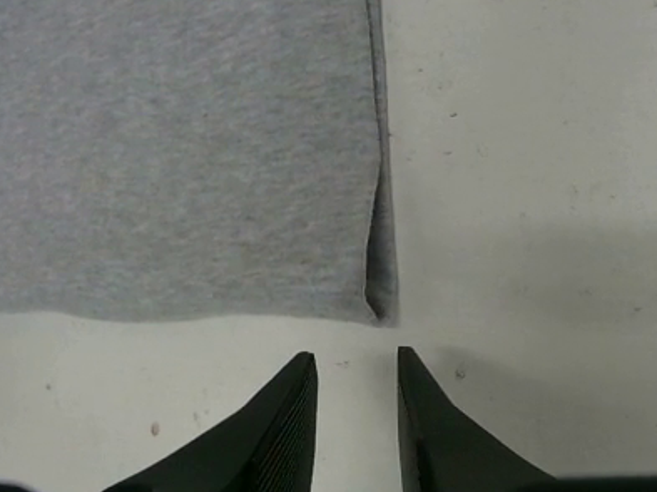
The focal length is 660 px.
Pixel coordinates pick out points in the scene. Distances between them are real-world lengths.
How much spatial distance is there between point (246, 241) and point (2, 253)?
0.149 metres

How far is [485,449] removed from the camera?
0.283 ft

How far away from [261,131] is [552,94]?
0.088m

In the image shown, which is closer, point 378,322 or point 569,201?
point 569,201

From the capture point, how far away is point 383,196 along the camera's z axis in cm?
17.3

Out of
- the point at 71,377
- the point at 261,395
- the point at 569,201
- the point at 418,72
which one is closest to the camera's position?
the point at 261,395

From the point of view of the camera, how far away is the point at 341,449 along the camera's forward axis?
0.617ft

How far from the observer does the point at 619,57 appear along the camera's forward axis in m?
0.135

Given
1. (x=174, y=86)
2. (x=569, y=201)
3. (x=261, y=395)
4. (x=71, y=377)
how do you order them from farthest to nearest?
1. (x=71, y=377)
2. (x=174, y=86)
3. (x=569, y=201)
4. (x=261, y=395)

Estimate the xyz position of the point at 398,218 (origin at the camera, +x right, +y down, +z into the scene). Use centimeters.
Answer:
(1.8, -0.7, 17.1)

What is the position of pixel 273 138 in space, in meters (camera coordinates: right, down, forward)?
(-0.016, -0.031, 0.195)

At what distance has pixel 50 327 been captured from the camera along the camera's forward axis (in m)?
0.278

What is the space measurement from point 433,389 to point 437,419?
0.054ft

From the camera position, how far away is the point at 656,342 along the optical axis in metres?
0.133

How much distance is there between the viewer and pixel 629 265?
136 mm

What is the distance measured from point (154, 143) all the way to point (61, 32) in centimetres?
6.8

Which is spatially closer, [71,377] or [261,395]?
[261,395]

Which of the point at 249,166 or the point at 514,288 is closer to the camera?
the point at 514,288

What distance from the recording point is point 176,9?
0.217 meters

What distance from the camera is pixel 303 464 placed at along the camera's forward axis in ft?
0.417

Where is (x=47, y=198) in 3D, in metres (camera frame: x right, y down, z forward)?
(-0.111, -0.019, 0.271)

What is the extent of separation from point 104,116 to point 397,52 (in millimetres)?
124

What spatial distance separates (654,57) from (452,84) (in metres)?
0.046
